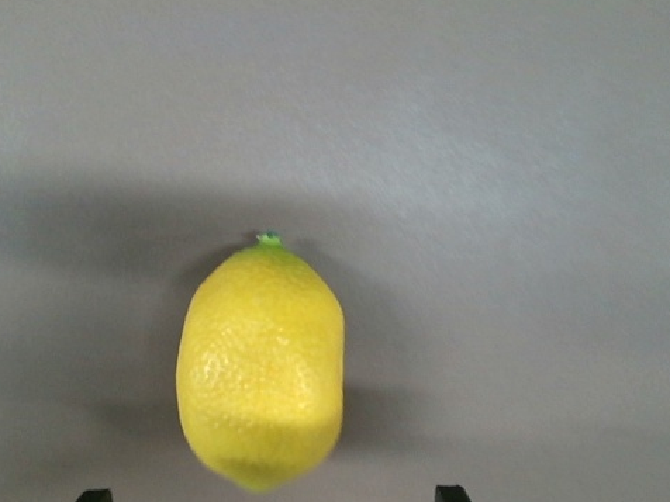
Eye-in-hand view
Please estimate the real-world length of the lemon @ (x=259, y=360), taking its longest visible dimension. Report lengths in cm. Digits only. 9.8
